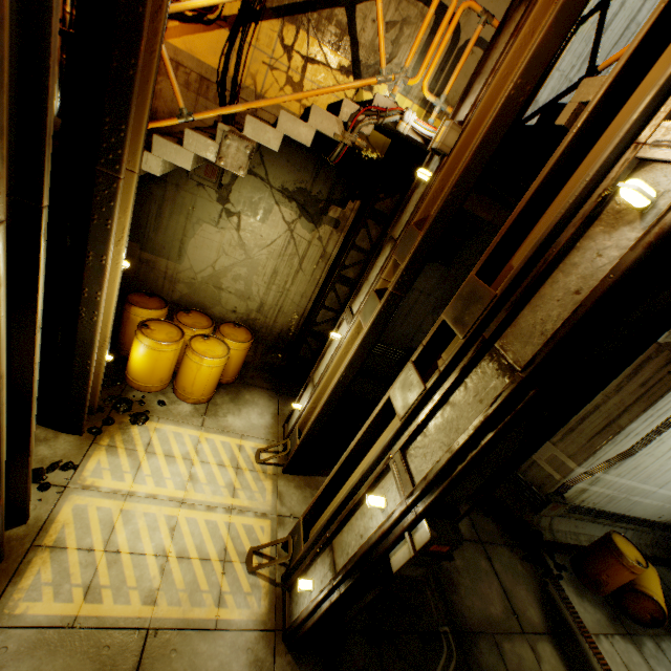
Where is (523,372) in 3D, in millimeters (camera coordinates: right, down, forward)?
(1277, 253, 2277)

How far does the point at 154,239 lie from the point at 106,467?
4373 mm

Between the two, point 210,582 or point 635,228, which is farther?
point 210,582

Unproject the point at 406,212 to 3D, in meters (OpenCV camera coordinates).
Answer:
(1.05, -1.82, 4.96)

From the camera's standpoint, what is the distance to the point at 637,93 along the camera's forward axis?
7.59 ft

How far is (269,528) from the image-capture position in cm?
530

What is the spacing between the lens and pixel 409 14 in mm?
5523

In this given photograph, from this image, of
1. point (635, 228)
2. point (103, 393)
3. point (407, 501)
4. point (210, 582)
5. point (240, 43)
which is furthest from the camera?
point (103, 393)

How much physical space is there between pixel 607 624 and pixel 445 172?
922 cm

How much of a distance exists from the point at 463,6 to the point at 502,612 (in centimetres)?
921

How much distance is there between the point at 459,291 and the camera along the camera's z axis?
3109mm

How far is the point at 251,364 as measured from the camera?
8.41 m

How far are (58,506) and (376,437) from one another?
13.8ft

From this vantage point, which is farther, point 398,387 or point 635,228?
point 398,387

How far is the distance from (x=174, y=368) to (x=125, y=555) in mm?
3193

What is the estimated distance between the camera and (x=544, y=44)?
10.7 ft

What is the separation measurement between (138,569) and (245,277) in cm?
544

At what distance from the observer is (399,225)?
5.02 m

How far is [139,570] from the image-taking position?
164 inches

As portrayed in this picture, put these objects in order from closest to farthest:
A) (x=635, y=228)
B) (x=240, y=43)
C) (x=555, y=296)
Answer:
(x=635, y=228) < (x=555, y=296) < (x=240, y=43)

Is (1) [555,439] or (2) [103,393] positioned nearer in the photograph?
(2) [103,393]

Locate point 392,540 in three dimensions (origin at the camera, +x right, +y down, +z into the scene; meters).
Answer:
(0.52, 1.87, 3.06)

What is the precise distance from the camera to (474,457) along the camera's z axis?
2523 mm
